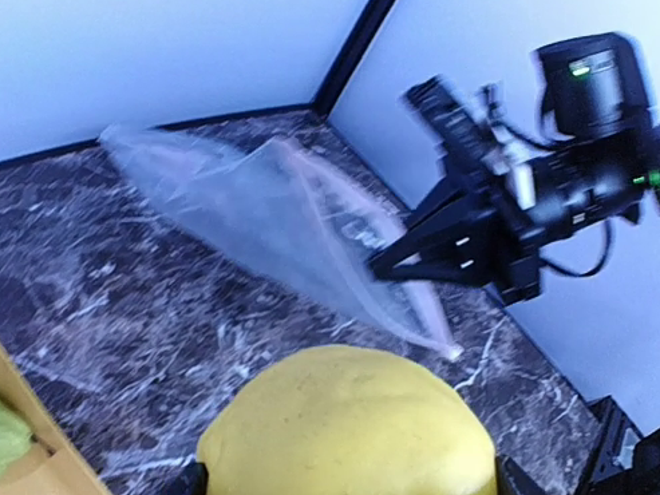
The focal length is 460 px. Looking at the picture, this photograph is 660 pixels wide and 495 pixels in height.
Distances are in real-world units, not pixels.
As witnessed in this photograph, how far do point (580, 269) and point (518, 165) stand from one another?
473 mm

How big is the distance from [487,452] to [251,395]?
51 mm

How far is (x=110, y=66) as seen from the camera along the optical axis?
1.528 ft

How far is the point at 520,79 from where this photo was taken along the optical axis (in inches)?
23.79

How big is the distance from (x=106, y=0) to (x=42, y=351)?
0.35 meters

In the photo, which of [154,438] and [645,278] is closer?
[154,438]

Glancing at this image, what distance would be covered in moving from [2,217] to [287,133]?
0.43 metres

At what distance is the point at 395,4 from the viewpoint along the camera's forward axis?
69.3 cm

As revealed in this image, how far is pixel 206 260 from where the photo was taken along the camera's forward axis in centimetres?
47.5

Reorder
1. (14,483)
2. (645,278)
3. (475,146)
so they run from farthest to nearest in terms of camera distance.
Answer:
(645,278) > (14,483) > (475,146)

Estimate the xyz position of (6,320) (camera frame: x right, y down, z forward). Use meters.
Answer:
(-0.283, 0.064, 0.330)

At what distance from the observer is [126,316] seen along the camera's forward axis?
391 millimetres

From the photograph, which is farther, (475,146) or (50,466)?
(50,466)

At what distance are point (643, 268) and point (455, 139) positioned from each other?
51.4 centimetres

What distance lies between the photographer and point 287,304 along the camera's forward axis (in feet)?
1.60

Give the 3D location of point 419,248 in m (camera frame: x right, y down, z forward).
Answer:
(0.056, 0.000, 0.284)

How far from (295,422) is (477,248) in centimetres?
22.3

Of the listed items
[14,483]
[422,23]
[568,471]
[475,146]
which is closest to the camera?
[475,146]

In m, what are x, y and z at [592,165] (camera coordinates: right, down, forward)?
(0.175, -0.054, 0.269)

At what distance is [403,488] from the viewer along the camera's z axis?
0.07 m

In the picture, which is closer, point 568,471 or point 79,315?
point 79,315

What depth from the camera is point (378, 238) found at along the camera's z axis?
30.2 cm

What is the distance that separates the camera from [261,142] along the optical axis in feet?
2.13
